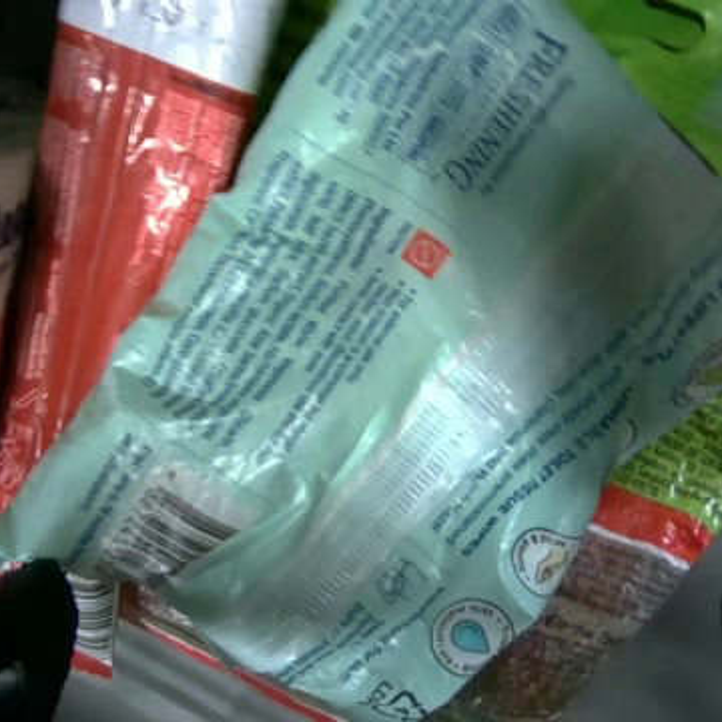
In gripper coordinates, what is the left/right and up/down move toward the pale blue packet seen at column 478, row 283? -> 0.011 m to the right; 0.043 m up.
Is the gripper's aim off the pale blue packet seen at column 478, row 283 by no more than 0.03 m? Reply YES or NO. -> NO.
